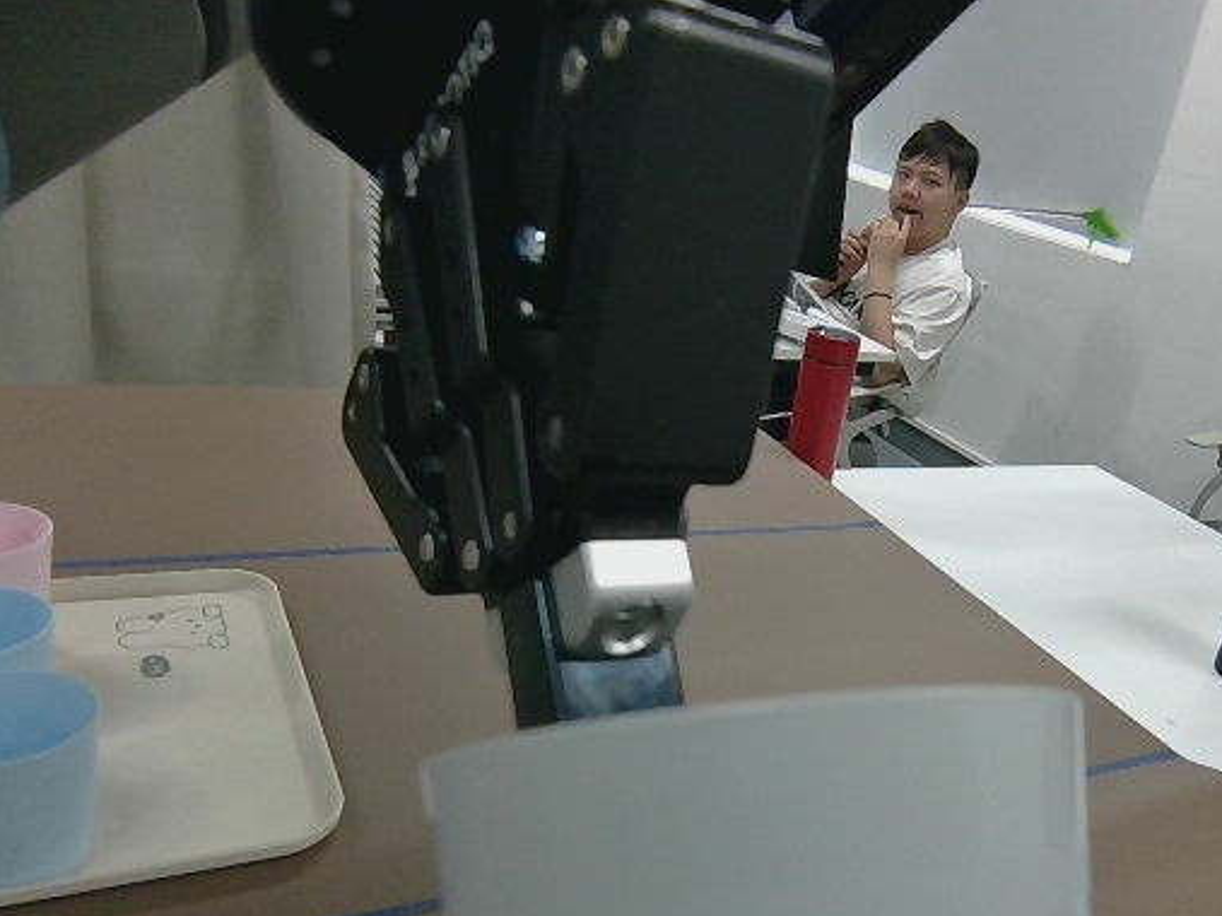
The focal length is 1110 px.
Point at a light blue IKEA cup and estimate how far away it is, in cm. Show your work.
Position in the image: (49, 712)
Edges: (48, 673), (48, 881)
Size in the image = 881 - 673 = 208 px
Actual size ≈ 9.6 cm
Depth = focal length · actual size / size in the image = 1110 · 9.6 / 208 = 51.2 cm
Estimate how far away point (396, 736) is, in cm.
66.8
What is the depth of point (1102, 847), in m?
0.686
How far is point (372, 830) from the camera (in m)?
0.591
